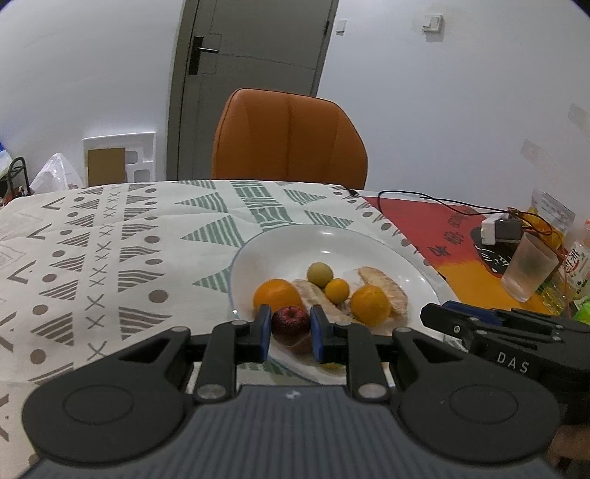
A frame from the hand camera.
Q1. Which of these is closer to the viewer: the dark red apple or the green fruit?
A1. The dark red apple.

Q2. How much distance lies between the patterned cloth near (101, 268) and the green fruit near (320, 273), point to point? Use centimeters. A rough figure will do. Don't use digits.
A2. Twenty-three centimetres.

Q3. Find the distance between the patterned cloth and the camera. Use centimeters. A rough figure will do. Don't use digits.
A3. Twenty-three centimetres.

